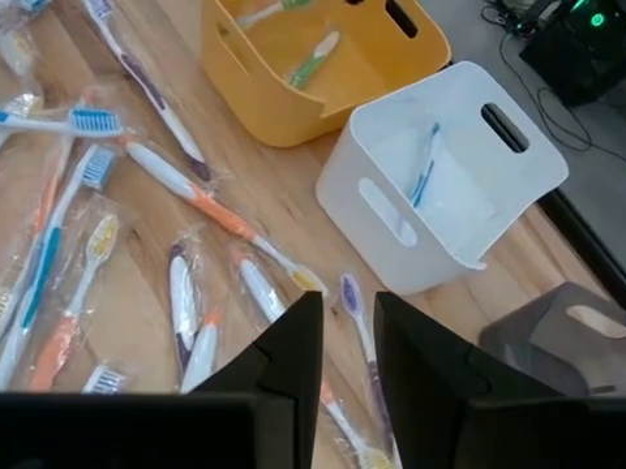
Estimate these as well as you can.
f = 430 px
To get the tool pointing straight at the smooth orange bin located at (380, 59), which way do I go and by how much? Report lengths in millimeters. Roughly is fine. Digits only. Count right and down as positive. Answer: [+62, -74]
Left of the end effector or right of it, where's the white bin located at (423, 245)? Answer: right
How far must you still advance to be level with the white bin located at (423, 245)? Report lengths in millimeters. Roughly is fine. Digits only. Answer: 164
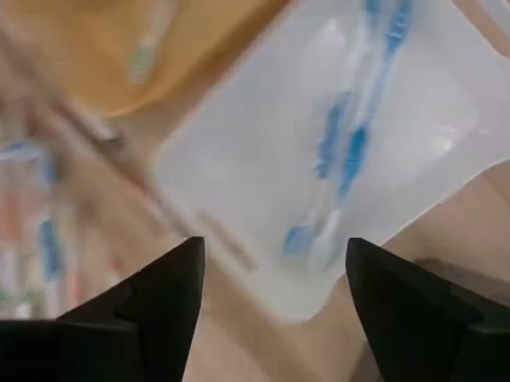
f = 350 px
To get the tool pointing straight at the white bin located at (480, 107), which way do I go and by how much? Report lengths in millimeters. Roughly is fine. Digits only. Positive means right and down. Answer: [+150, -28]
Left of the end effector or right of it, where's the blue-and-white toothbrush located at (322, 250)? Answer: right
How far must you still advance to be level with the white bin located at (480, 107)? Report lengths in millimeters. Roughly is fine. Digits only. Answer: 142
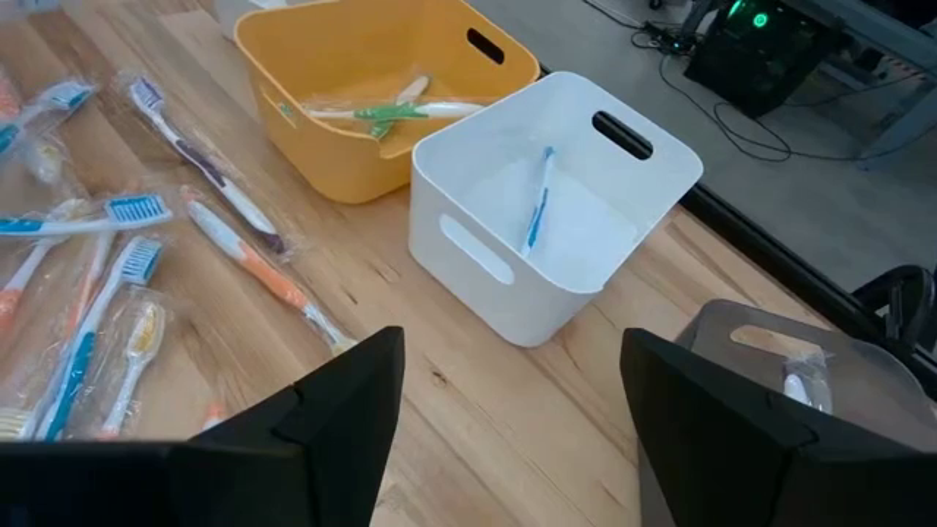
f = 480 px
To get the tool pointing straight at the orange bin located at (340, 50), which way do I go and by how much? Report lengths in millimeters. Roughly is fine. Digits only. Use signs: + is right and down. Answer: [-117, -85]
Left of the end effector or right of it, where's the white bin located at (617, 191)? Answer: right
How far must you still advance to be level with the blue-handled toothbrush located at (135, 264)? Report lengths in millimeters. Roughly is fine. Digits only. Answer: 156
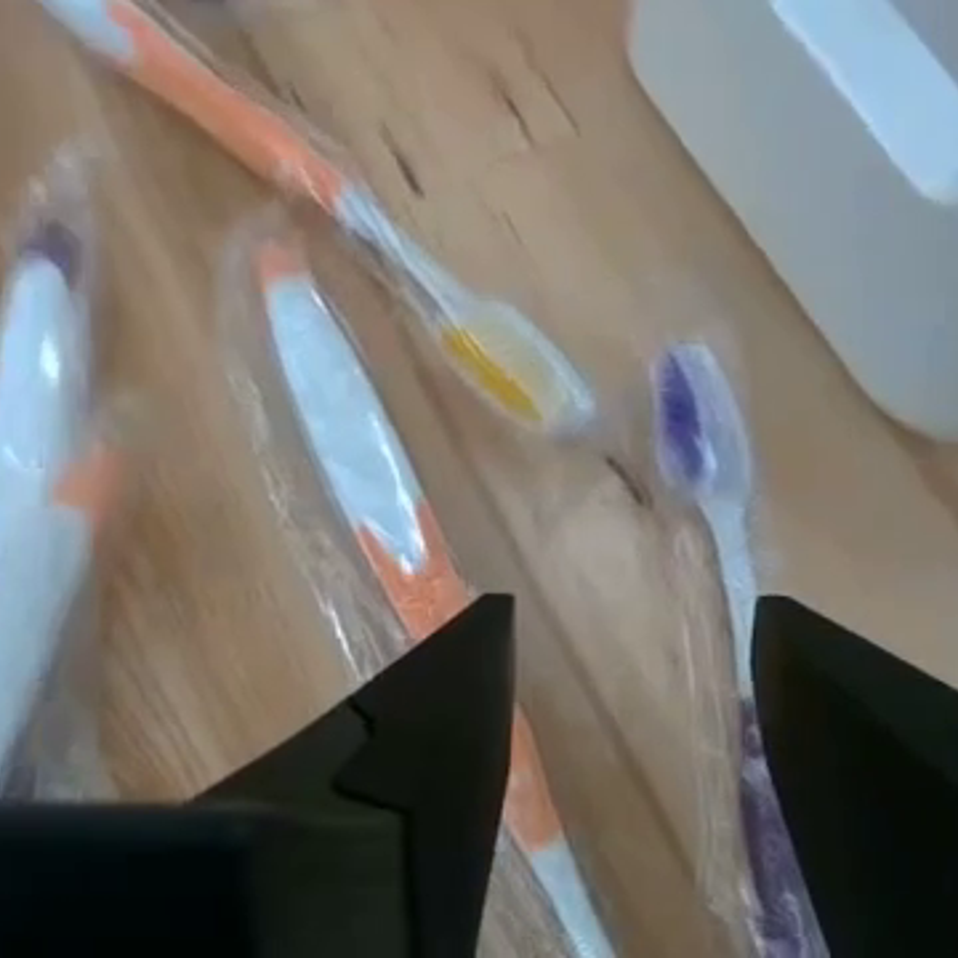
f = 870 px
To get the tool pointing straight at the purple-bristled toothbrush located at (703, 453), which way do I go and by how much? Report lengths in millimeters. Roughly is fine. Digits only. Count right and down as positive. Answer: [+17, -4]
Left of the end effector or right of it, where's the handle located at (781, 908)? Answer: right
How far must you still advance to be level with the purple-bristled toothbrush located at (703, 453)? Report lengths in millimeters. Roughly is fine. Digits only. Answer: 57
